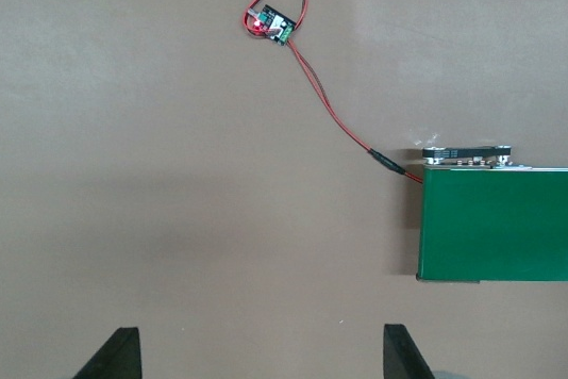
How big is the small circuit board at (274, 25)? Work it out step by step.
Physical span ≈ 5.1 cm
Opposite edges: (257, 15), (290, 35)
Apparent span = √((290 − 257)² + (35 − 15)²) = 39 px
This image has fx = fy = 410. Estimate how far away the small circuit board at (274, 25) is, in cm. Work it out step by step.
Distance from the camera = focal length × physical span / apparent span = 410 × 5.1 / 39 = 53.6 cm
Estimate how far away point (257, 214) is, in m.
0.61
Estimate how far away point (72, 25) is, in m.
0.58
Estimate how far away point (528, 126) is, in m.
0.57
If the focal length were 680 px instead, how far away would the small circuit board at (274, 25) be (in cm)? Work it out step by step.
Distance from the camera = focal length × physical span / apparent span = 680 × 5.1 / 39 = 88.9 cm
